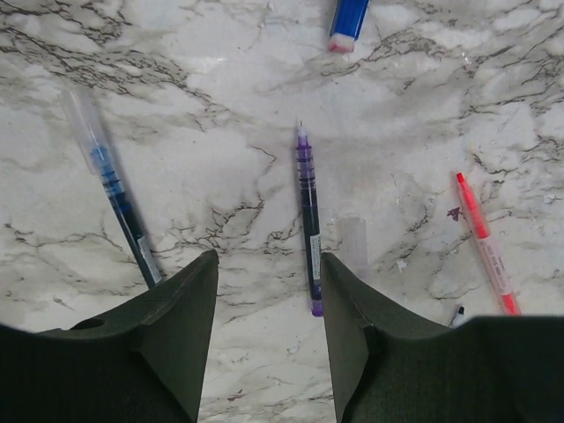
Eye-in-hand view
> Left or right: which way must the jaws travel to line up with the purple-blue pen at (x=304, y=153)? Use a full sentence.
The lateral correction needed for the purple-blue pen at (x=304, y=153) is to the right.
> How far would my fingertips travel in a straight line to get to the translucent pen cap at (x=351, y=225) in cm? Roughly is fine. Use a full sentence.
Measured from the fingertips, the translucent pen cap at (x=351, y=225) is 8 centimetres away.
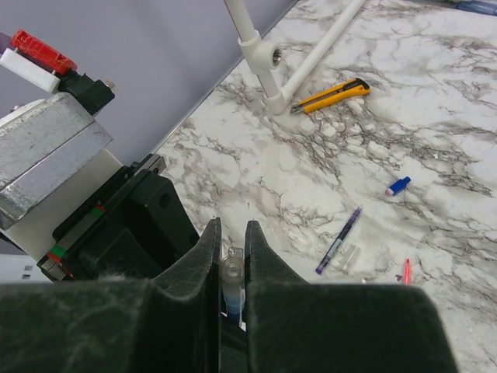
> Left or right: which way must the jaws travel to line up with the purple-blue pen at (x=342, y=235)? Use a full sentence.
The lateral correction needed for the purple-blue pen at (x=342, y=235) is to the right.
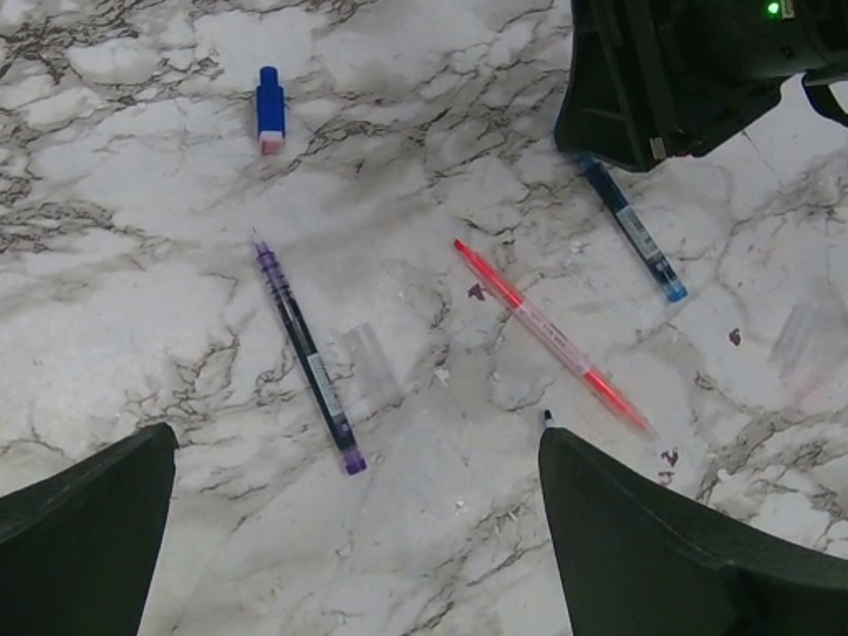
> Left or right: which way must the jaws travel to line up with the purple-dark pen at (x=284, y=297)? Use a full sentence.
The lateral correction needed for the purple-dark pen at (x=284, y=297) is to the left.
